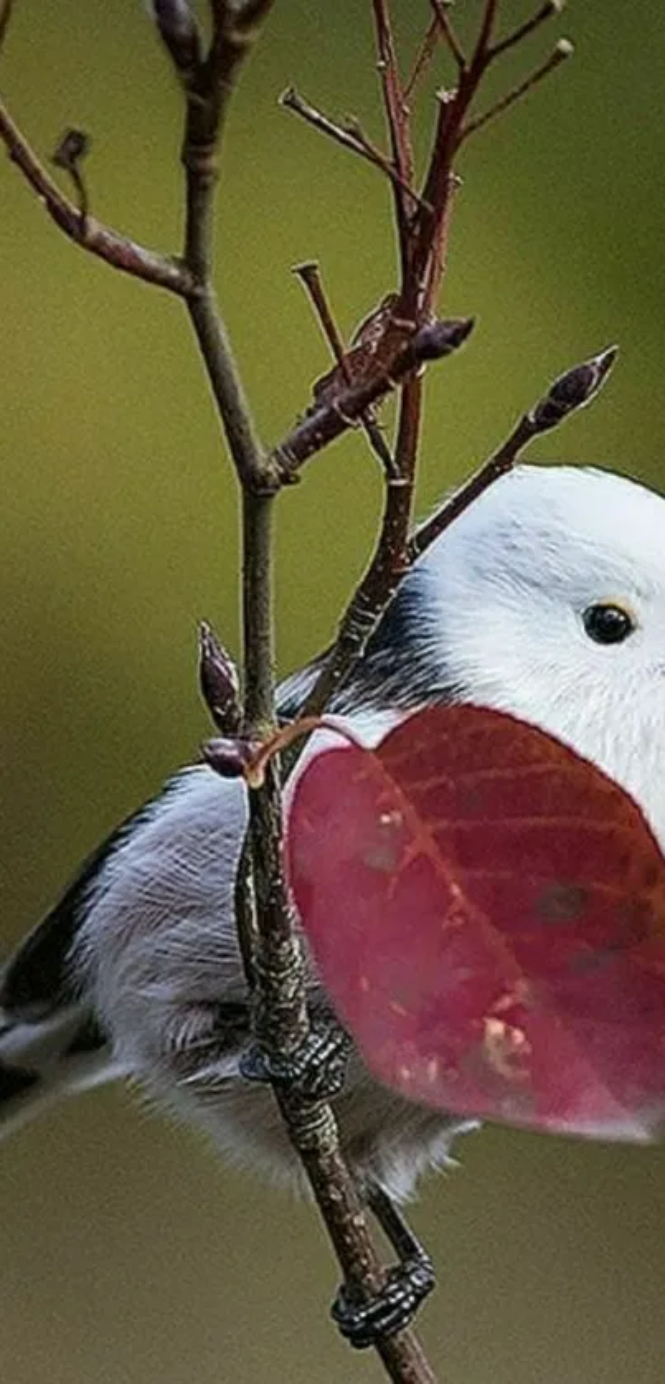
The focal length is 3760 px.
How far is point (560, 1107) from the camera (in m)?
0.25
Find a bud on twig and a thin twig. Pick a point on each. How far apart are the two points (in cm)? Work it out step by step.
Bud on twig: at (218, 681), depth ≈ 27.8 cm
Thin twig: at (263, 803), depth ≈ 28.0 cm
Difference in the image plane ≈ 1.0 cm
Depth difference = 28.0 - 27.8 = 0.2 cm
Total distance = √(difference in the image plane² + depth difference²) = √(1.0² + 0.2²) = 1.0 cm
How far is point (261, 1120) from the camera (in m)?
0.41
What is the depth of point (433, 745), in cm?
26.4
